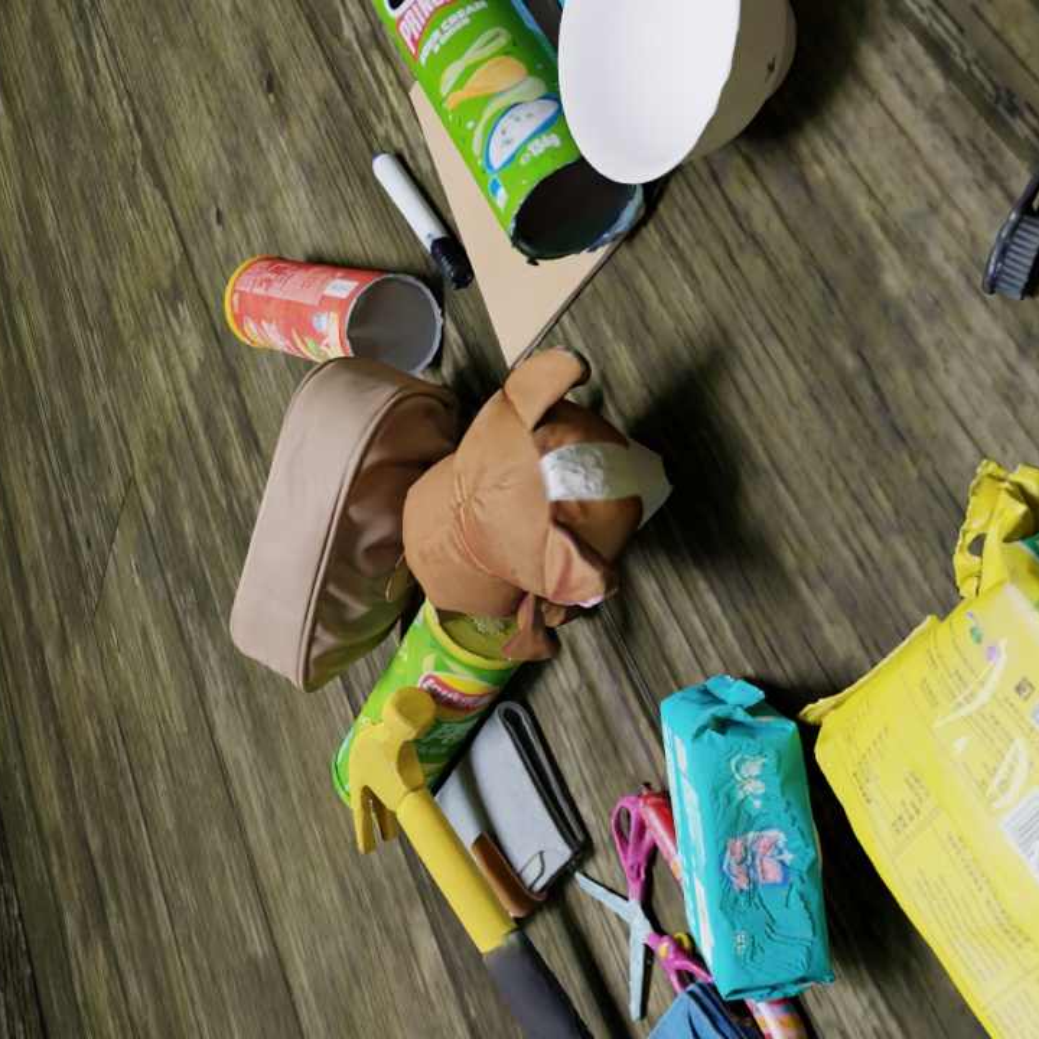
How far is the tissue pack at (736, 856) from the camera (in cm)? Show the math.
Edges: (723, 674), (765, 999)
True size across the view ≈ 14.3 cm
Apparent size = √((765 − 723)² + (999 − 674)²) = 328 px
Focal length ≈ 1320 px
Depth = focal length × true size / apparent size = 1320 × 14.3 / 328 = 57.5 cm
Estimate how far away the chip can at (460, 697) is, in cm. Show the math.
Edges: (460, 614), (348, 803)
True size across the view ≈ 14.0 cm
Apparent size = √((460 − 348)² + (803 − 614)²) = 220 px
Depth = focal length × true size / apparent size = 1320 × 14.0 / 220 = 84.0 cm
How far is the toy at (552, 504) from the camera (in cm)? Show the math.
Edges: (588, 362), (408, 568)
True size across the view ≈ 13.8 cm
Apparent size = √((588 − 408)² + (568 − 362)²) = 274 px
Depth = focal length × true size / apparent size = 1320 × 13.8 / 274 = 66.5 cm
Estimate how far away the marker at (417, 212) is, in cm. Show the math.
Edges: (378, 154), (468, 286)
True size across the view ≈ 10.2 cm
Apparent size = √((468 − 378)² + (286 − 154)²) = 160 px
Depth = focal length × true size / apparent size = 1320 × 10.2 / 160 = 84.1 cm
